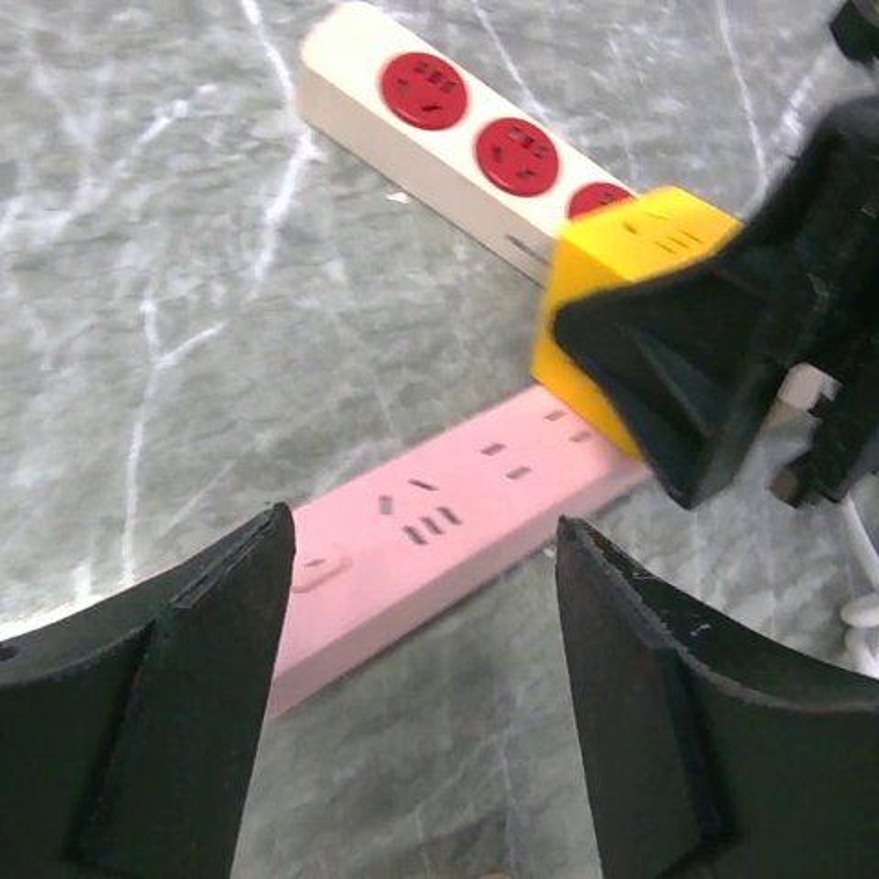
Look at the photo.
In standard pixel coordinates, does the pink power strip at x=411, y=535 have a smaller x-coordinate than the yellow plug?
yes
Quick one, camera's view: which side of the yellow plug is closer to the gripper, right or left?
left
